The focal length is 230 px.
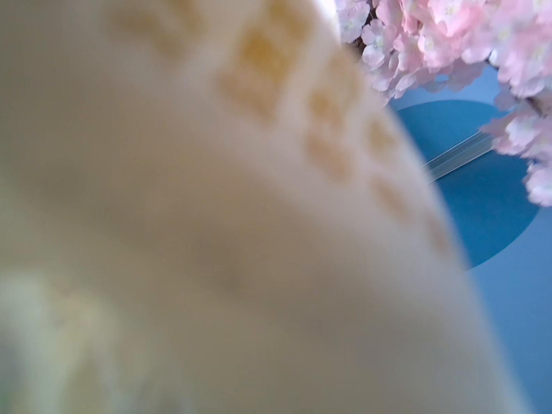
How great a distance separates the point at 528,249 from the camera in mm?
403

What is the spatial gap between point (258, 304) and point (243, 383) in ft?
0.062

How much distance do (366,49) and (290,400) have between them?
0.297m

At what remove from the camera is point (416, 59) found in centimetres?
24.3

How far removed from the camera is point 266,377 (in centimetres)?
6.3

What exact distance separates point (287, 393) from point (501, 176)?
2.013 feet

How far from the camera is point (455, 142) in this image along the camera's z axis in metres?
0.528

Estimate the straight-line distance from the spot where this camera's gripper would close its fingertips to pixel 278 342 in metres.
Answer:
0.024

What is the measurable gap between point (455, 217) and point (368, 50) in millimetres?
412

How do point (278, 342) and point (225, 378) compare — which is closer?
point (225, 378)

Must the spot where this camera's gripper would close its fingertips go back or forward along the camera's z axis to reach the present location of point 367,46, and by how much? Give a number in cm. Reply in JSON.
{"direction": "forward", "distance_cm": 15.7}

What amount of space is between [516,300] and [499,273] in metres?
0.044

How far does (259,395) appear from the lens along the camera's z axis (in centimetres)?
6.1

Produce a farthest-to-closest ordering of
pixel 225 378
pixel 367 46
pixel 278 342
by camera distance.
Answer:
1. pixel 367 46
2. pixel 278 342
3. pixel 225 378

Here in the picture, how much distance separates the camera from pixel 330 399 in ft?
0.256

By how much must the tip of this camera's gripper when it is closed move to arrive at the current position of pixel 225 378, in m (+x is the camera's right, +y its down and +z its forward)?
(-0.004, -0.010, -0.043)

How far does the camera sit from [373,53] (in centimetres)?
25.4

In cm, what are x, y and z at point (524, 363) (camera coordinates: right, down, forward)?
(32.8, 19.4, 34.6)

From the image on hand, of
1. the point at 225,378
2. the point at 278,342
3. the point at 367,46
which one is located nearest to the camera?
the point at 225,378

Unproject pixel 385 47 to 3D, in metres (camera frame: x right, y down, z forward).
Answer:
(0.113, -0.156, 0.248)

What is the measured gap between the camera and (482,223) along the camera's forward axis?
472 millimetres

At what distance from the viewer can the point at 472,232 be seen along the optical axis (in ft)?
1.563

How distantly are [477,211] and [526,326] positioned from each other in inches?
7.80

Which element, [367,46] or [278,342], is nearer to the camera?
[278,342]

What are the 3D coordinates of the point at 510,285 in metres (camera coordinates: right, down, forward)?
(0.359, 0.113, 0.397)
